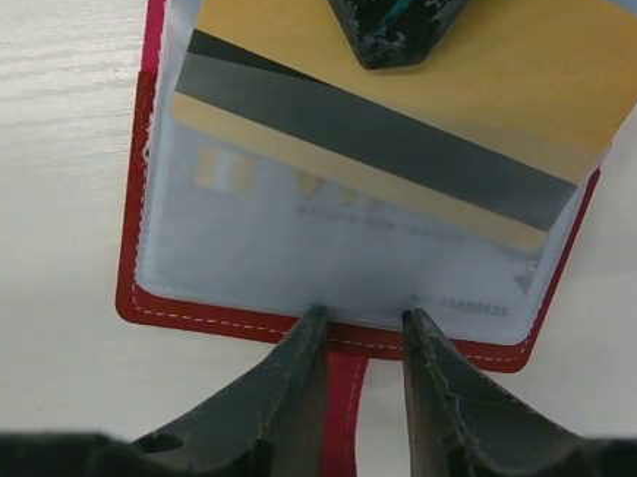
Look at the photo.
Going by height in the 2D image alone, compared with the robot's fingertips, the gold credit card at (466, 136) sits higher.
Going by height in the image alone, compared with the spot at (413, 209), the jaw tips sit lower.
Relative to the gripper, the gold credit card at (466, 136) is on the right.
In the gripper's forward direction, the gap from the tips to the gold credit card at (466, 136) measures 1.8cm.
